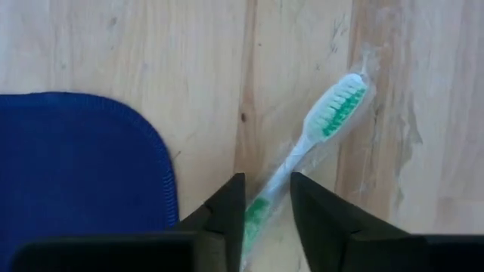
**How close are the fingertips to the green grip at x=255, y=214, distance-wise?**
16 millimetres

